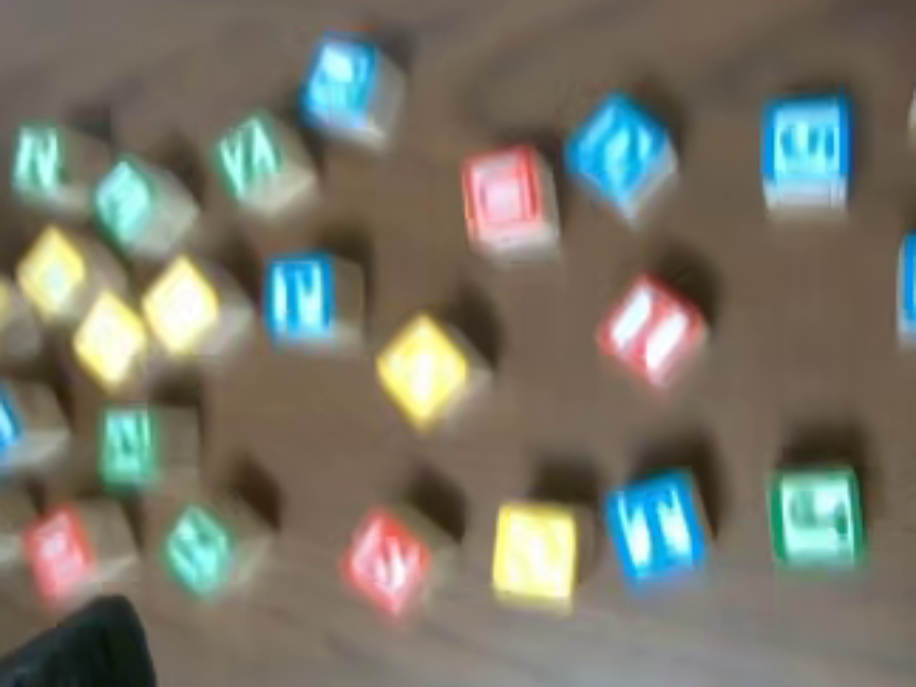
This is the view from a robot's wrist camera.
**Question:** Would the green cube at x=818, y=518 be narrow enough for fingers opened to 0.057 m?
1) Yes
2) No
**Answer:** 1) Yes

**Question:** Left or right: in which direction does the green cube at x=818, y=518 need to move to be horizontally centred, with the camera kept still?
1) left
2) right
**Answer:** 1) left

